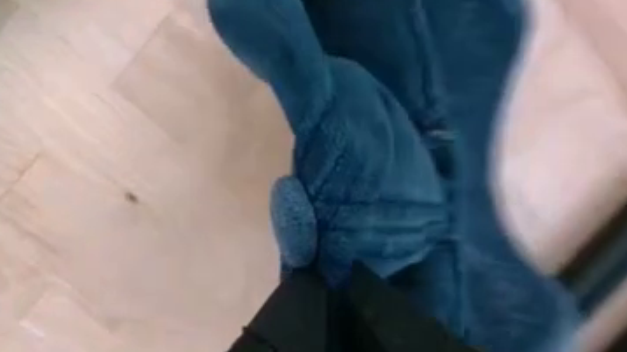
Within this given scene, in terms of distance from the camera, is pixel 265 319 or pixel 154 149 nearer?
pixel 265 319

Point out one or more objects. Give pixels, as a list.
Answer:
- blue hat (361, 132)

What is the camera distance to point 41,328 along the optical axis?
276 millimetres

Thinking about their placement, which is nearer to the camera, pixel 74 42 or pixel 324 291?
pixel 324 291

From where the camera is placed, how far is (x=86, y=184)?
0.267 meters

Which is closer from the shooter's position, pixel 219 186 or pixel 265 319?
pixel 265 319

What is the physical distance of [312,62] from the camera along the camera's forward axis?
121mm

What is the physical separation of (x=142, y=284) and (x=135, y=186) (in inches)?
2.01

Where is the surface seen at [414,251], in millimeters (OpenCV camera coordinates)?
(20, 16, 118)

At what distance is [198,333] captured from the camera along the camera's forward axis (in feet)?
0.957

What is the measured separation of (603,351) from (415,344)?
11.87 inches

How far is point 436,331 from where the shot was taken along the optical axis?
0.076 meters

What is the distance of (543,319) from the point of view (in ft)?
0.970

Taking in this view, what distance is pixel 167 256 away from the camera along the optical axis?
0.281 m

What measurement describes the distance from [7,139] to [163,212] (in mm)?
81

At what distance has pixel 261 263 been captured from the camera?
0.290 m

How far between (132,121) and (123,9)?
0.169 ft

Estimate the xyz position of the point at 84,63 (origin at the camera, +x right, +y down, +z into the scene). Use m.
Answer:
(-0.106, -0.052, 0.256)
